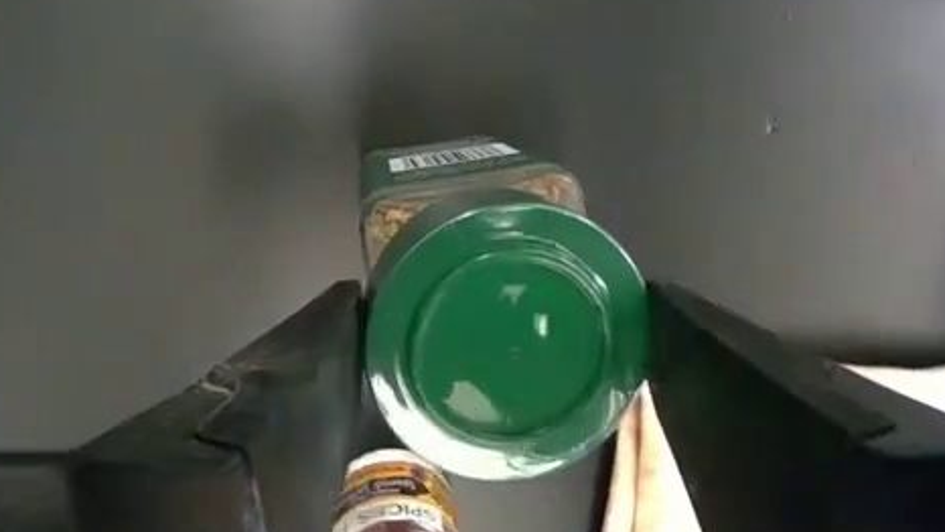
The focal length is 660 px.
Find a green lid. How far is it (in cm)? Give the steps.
Location: (510, 297)
Edge pixels: (368, 335), (645, 335)
Apparent size = 645 - 368 = 277 px
Actual size ≈ 4.2 cm
Distance from the camera = focal length * actual size / apparent size = 660 * 4.2 / 277 = 10.0 cm
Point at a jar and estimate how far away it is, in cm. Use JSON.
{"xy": [392, 520], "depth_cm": 18.3}
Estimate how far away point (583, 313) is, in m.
0.096
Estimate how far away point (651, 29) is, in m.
0.203
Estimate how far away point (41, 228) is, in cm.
19.5
